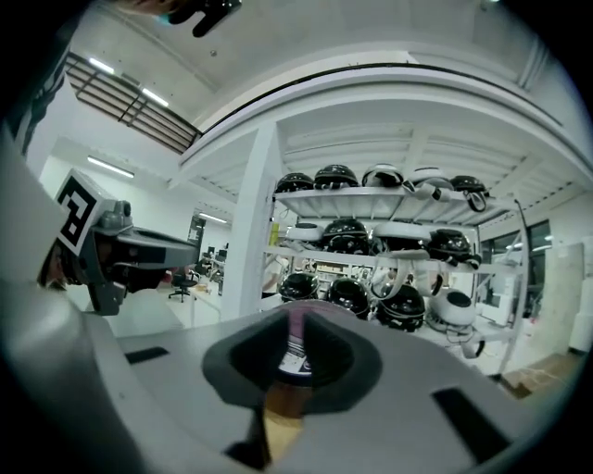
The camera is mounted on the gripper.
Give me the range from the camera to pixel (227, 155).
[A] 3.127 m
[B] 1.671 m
[B] 1.671 m
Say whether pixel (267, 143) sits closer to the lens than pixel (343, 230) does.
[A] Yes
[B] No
[B] No
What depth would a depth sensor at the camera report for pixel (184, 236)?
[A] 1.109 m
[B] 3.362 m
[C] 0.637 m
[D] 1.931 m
[B] 3.362 m
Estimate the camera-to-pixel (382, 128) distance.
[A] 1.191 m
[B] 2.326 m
[A] 1.191 m
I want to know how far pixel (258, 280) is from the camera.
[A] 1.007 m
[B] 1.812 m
[A] 1.007 m
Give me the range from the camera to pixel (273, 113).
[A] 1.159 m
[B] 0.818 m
[A] 1.159 m
